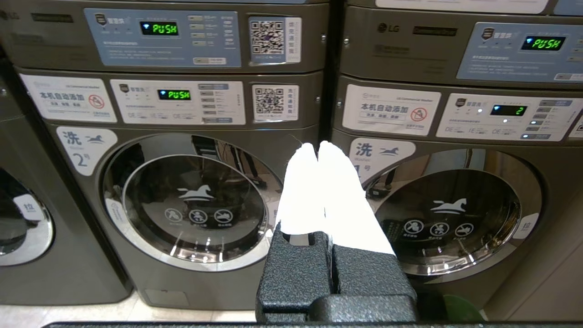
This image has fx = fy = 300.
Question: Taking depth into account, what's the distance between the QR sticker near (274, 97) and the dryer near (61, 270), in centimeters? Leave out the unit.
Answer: 104.6

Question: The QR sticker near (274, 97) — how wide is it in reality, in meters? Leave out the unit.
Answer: 0.097

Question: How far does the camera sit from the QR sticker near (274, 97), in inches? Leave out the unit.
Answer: 25.9

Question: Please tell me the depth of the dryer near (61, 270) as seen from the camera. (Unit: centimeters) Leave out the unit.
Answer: 106.7

